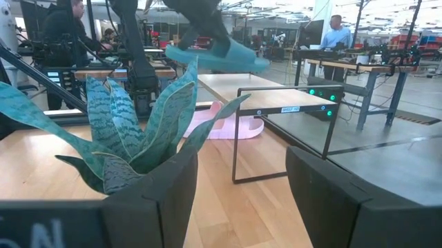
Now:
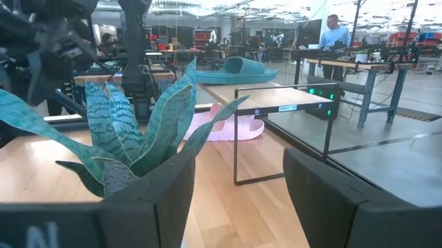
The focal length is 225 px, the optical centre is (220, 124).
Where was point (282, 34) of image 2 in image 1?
[283, 34]
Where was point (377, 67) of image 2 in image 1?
[378, 69]
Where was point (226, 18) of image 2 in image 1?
[228, 17]
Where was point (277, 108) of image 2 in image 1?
[279, 109]
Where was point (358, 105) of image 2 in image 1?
[358, 107]
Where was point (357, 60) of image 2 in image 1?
[358, 61]
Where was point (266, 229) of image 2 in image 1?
[264, 228]
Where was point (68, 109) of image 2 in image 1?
[68, 103]
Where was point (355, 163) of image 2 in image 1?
[353, 165]
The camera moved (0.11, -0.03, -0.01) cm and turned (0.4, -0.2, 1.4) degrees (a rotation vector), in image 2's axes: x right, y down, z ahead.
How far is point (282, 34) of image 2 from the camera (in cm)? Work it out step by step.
Same point in image 1: (283, 34)
Lens distortion: small
Corrected for the turn = (283, 34) rotated by (-0.4, 0.2, -1.4) degrees = (281, 34)
Shift in x = 281 − 282 = -1 px, too small to triangulate
Depth ≈ 398.7 cm
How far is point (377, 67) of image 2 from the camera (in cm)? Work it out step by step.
Same point in image 1: (378, 69)
Lens distortion: small
Corrected for the turn = (378, 69) rotated by (-0.4, 0.2, -1.4) degrees = (378, 67)
Shift in x = 378 − 377 = 1 px, too small to triangulate
Depth ≈ 297.1 cm
